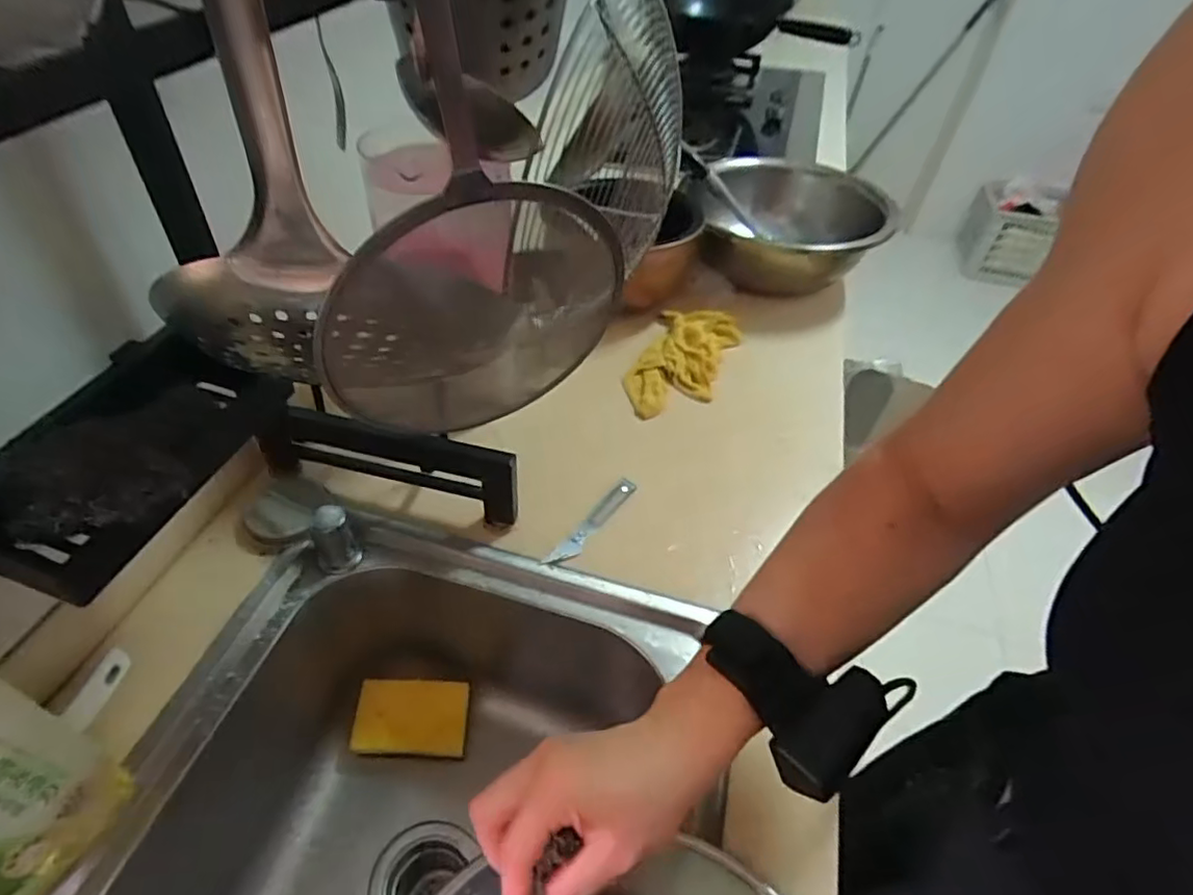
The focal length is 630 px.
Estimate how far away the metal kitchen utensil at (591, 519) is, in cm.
60.3
